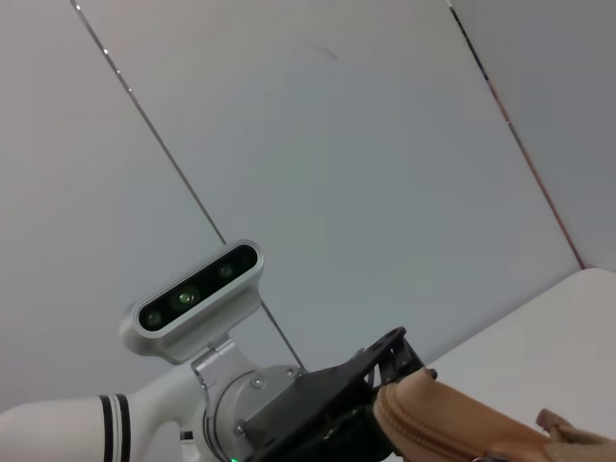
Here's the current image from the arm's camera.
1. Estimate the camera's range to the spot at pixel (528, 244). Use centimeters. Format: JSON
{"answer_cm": 81.5}
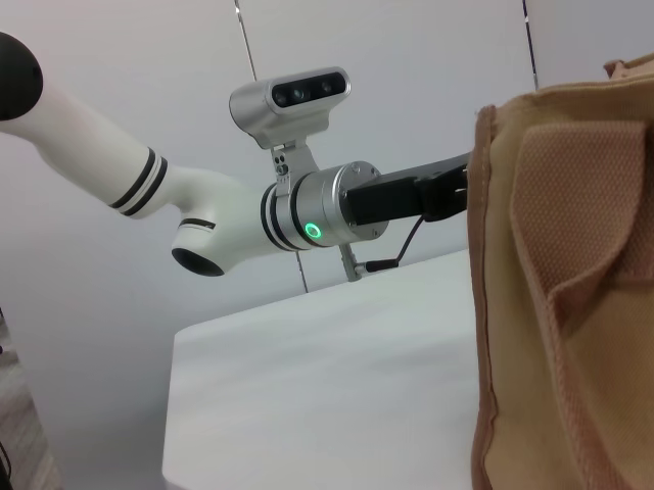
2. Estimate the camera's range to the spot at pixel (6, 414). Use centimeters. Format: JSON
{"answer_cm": 292.1}
